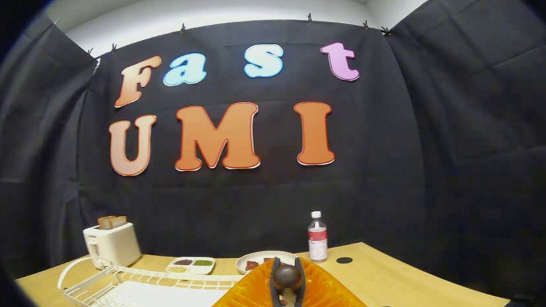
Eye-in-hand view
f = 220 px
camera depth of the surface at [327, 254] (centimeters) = 64
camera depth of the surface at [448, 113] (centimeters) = 69
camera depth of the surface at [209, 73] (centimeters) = 90
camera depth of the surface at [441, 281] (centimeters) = 27
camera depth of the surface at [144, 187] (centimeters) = 79
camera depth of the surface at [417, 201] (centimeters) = 76
